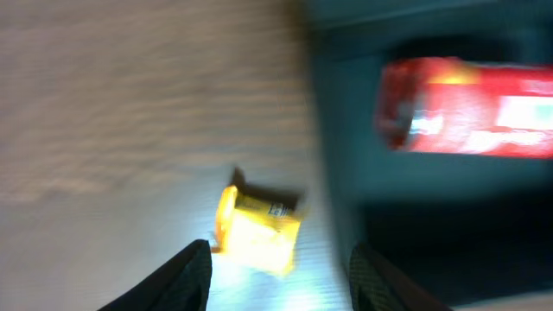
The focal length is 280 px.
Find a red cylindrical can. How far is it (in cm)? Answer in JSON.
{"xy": [461, 107], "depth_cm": 16.7}
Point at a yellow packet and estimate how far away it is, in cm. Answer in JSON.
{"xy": [256, 223], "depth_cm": 21.2}
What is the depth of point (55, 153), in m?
0.240
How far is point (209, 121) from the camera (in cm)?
23.8
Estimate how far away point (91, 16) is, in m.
0.227
